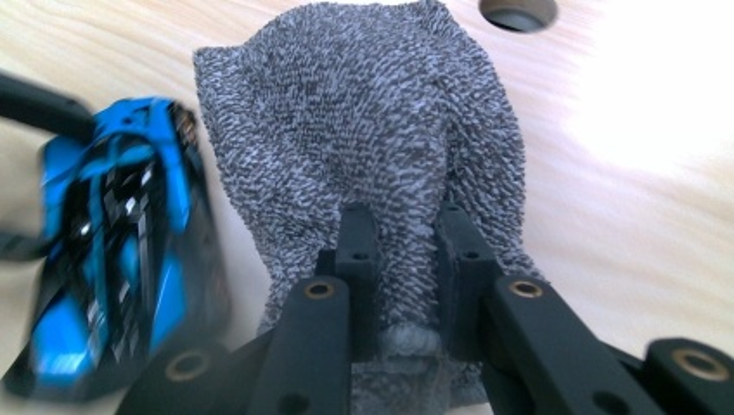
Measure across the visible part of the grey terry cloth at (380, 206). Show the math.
Real span ≈ 7.9 cm
Edges: (255, 241), (521, 168)
Span in the image = √((521 − 255)² + (241 − 168)²) = 276 px
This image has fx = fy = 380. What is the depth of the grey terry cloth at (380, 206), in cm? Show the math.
Depth = focal length × real span / span in the image = 380 × 7.9 / 276 = 10.9 cm
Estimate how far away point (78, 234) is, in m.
0.146
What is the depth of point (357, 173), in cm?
9.8
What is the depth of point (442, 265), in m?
0.082
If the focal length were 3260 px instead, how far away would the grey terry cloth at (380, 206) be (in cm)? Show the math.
Depth = focal length × real span / span in the image = 3260 × 7.9 / 276 = 93.3 cm
